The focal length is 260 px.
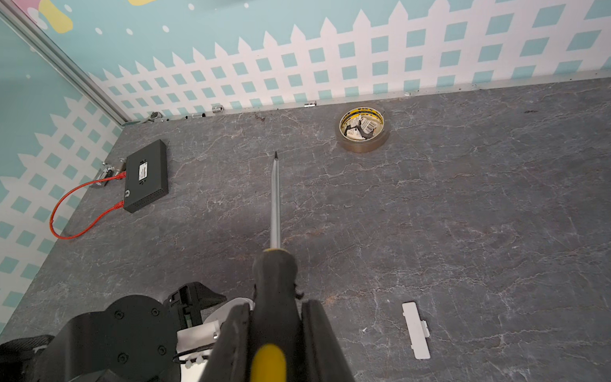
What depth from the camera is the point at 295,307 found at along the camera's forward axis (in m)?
0.087

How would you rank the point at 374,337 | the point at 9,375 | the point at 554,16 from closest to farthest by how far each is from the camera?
the point at 9,375 → the point at 374,337 → the point at 554,16

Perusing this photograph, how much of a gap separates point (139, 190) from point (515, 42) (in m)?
0.782

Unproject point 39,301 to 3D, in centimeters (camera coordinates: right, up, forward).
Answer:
(-56.7, -22.0, 51.1)

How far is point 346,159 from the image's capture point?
51.0cm

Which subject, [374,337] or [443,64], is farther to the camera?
[443,64]

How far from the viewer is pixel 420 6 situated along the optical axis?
1.497 feet

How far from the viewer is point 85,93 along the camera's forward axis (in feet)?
2.222

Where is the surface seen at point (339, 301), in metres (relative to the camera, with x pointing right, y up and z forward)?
(0.045, -0.146, 0.395)

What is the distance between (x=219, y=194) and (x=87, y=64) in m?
0.532

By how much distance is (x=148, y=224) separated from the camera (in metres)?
0.545

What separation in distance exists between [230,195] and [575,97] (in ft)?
1.986

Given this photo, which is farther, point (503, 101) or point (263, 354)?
point (503, 101)

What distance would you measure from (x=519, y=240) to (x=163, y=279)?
556mm

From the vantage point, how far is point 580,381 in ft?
1.037

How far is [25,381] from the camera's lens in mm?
169

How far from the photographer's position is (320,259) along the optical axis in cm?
43.0

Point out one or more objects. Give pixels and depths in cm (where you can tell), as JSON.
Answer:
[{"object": "small white cover plate", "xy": [417, 329], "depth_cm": 35.9}, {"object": "screwdriver", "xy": [276, 199]}]
